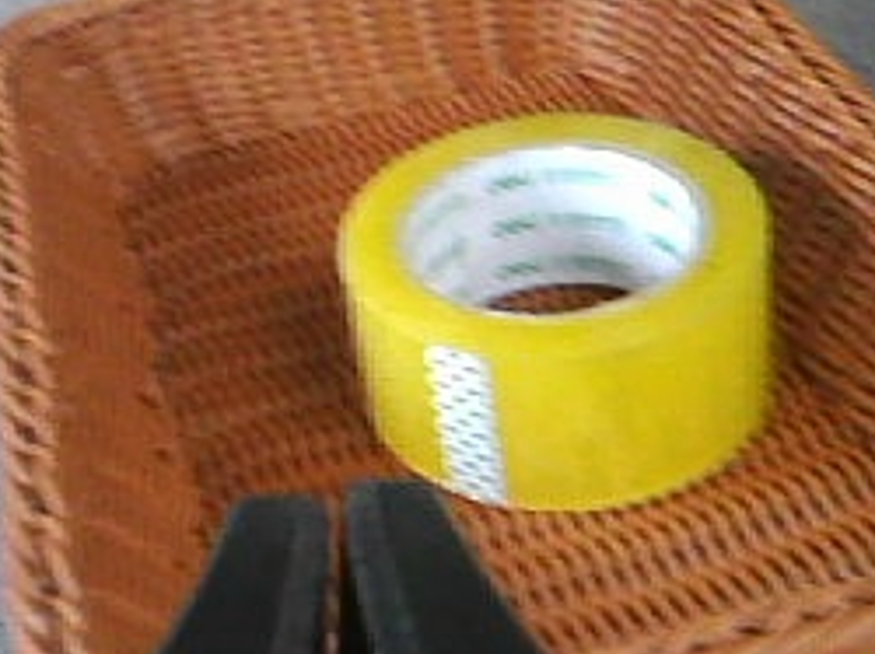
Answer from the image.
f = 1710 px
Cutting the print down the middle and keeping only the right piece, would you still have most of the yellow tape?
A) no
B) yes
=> B
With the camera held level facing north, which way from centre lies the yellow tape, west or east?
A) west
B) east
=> B
